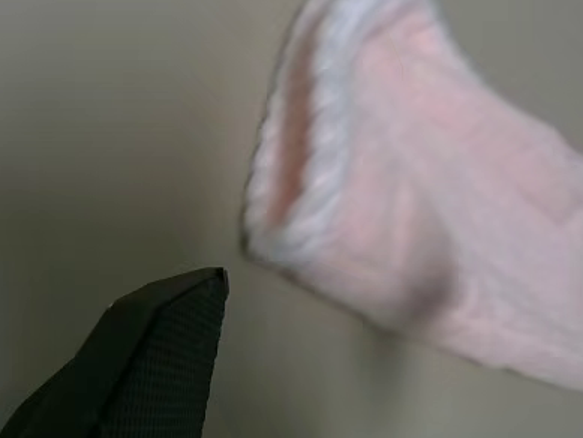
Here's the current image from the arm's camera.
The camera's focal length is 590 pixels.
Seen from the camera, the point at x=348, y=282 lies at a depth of 5.4 in.
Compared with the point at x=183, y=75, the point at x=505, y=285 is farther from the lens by 2.1 in.
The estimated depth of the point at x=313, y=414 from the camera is 5.0 in.
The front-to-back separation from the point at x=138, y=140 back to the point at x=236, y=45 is 0.9 in.
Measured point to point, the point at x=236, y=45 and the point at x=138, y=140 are 1.5 in apart.
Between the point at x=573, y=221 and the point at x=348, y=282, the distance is 5.9 in.
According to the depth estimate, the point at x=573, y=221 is 9.4 in from the camera.
